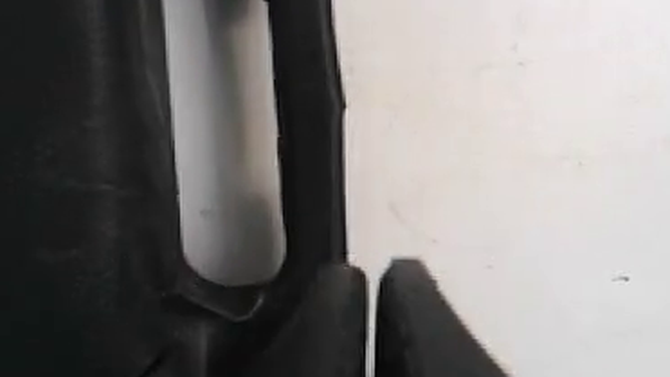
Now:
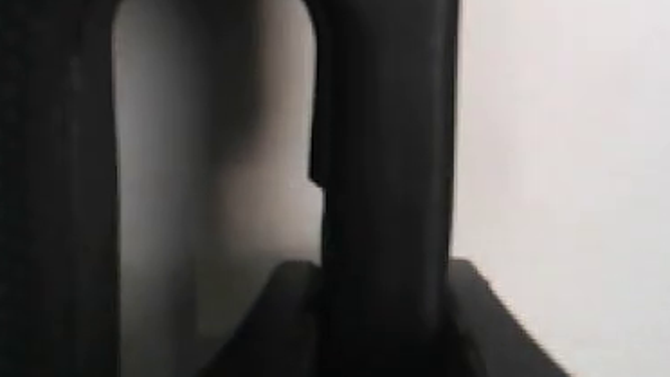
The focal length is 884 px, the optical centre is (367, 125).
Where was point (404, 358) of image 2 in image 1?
on the gripper
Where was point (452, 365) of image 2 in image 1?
on the gripper
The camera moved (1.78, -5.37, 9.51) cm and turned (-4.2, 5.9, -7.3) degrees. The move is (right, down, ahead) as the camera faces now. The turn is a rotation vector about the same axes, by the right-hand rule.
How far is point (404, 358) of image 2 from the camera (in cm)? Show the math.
Match in image 1: it moves with the camera, so can't triangulate
Estimated depth ≈ 9.3 cm
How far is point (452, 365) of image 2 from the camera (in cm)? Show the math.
Match in image 1: it moves with the camera, so can't triangulate
Estimated depth ≈ 9.1 cm
